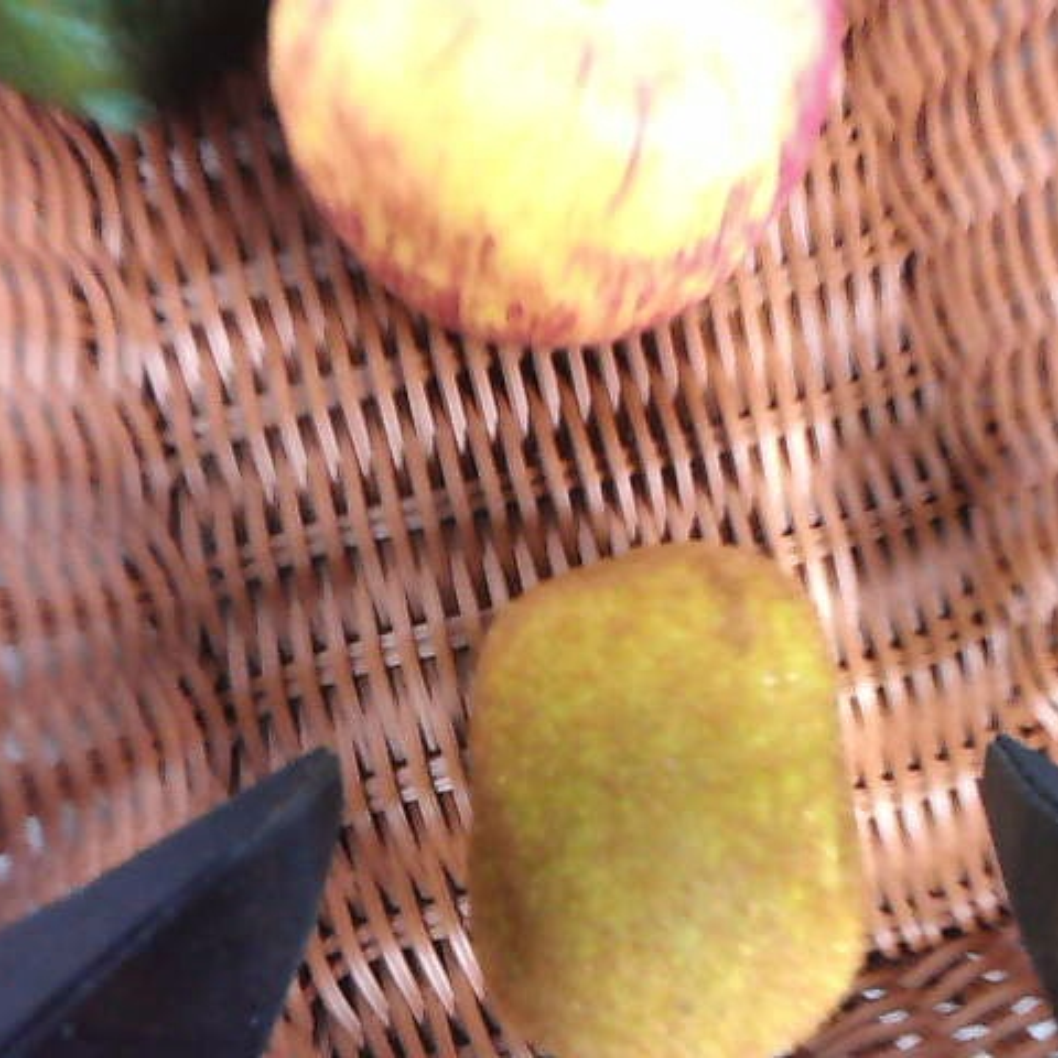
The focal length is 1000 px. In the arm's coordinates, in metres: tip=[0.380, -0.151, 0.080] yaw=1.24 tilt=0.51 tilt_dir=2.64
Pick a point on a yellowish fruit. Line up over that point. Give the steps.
Yellowish fruit: at (664, 805)
Where the gripper would land: (674, 770)
Gap right in the picture ≈ -0.002 m
Gap up in the picture ≈ -0.003 m
Picture right, in the arm's axes = (cos(yaw), sin(yaw)) = (cos(1.24), sin(1.24)) = (0.325, 0.946)
Picture up, in the arm's axes = (-sin(yaw), cos(yaw)) = (-0.946, 0.325)
Move = gap right × picture right + gap up × picture up = -0.002 × (0.325, 0.946) + (-0.003) × (-0.946, 0.325) = (0.002, -0.003) m
Target = tip + move = (0.380, -0.151) + (0.002, -0.003) = (0.382, -0.154) m
Distance to move = √(0.002² + (-0.003)²) = 0.004 m
Lined up to begin with (within 0.02 m)? 0.004 < 0.02, so yes
